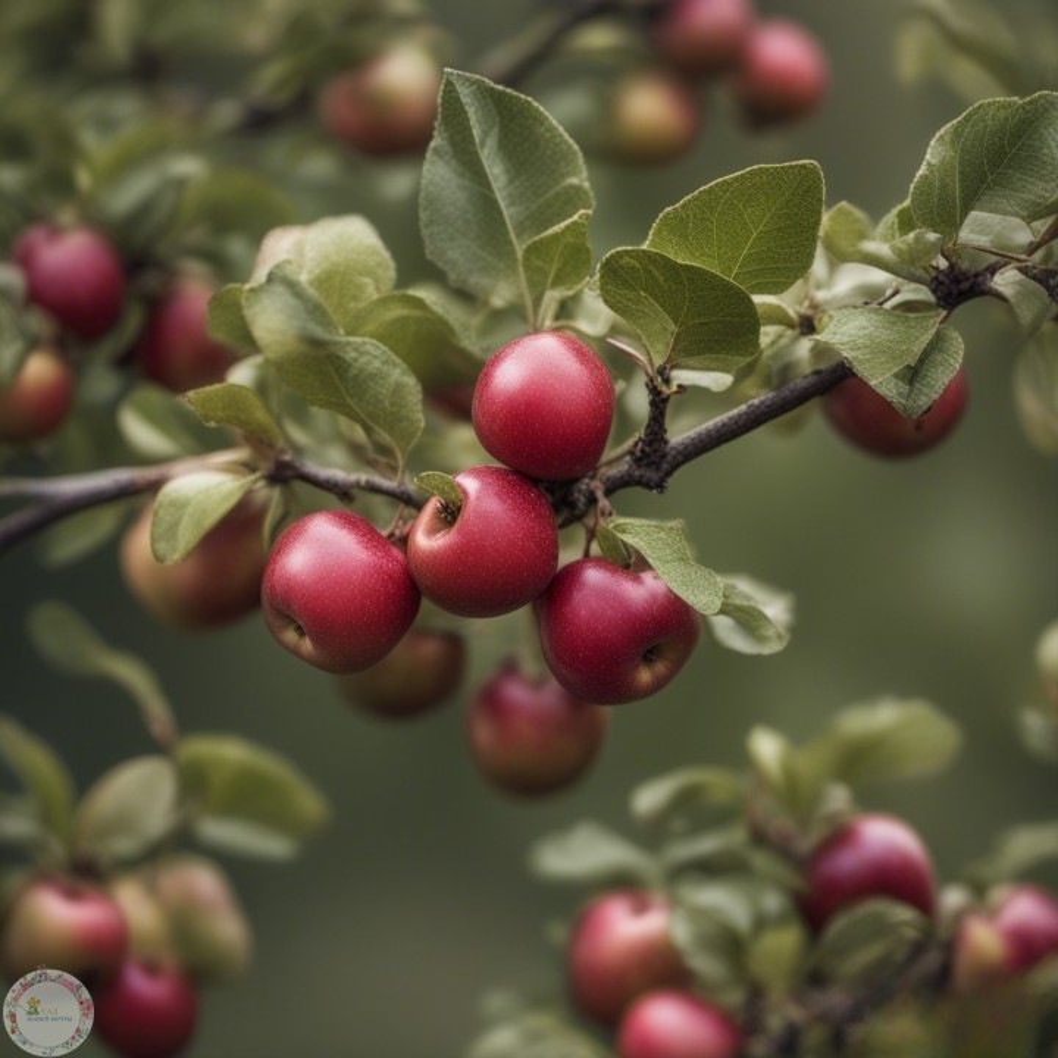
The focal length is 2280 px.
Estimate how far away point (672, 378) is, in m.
0.459
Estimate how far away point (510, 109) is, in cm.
47.3
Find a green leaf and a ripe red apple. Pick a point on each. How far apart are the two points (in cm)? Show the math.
Green leaf: pixel (501, 194), depth: about 48.1 cm
Ripe red apple: pixel (613, 631), depth: about 44.3 cm
Gap in the image plane: about 9.3 cm
Depth gap = 48.1 - 44.3 = 3.8 cm
Total distance = sqrt(gap in the image plane^2 + depth gap^2) = sqrt(9.3^2 + 3.8^2) = 10.0 cm
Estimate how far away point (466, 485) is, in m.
0.441
